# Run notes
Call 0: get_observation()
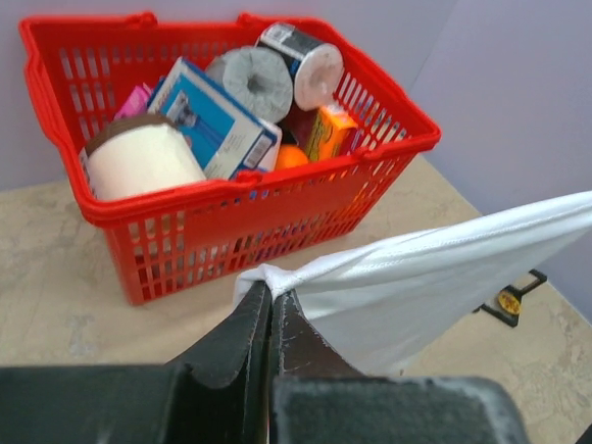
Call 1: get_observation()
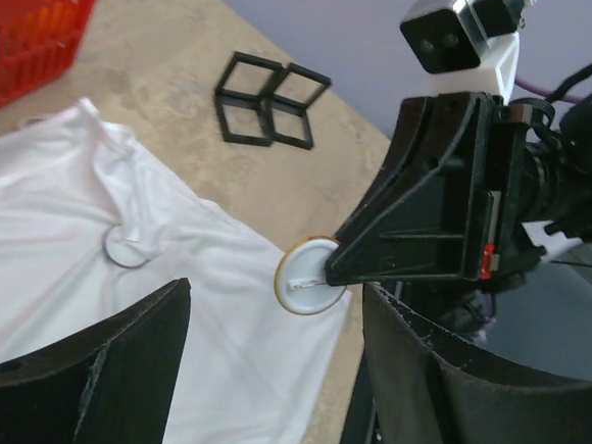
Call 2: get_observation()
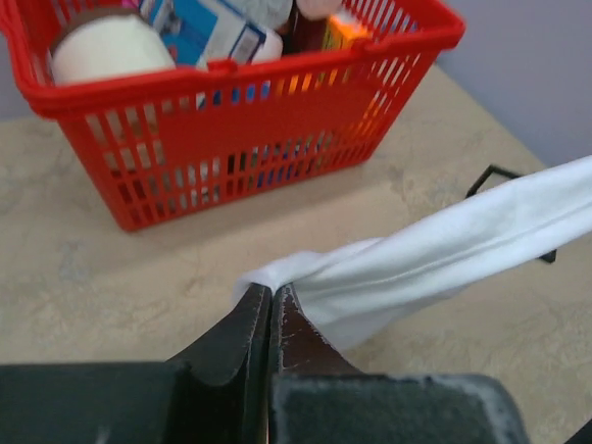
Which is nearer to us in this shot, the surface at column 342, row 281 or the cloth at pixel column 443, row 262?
the surface at column 342, row 281
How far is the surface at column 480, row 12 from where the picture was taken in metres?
roughly 0.777 meters
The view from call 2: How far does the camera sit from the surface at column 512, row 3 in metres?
roughly 0.717 meters
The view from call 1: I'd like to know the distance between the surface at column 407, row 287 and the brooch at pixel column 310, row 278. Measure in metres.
roughly 0.370 meters
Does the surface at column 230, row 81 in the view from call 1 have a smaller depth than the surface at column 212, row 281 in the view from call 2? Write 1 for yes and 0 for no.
0
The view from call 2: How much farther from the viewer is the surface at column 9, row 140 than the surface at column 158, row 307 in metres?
roughly 0.102 meters
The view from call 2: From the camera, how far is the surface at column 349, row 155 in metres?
roughly 0.584 meters
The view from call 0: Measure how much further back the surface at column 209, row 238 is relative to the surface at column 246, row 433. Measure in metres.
roughly 0.395 meters
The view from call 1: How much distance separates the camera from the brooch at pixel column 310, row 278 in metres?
roughly 0.199 meters
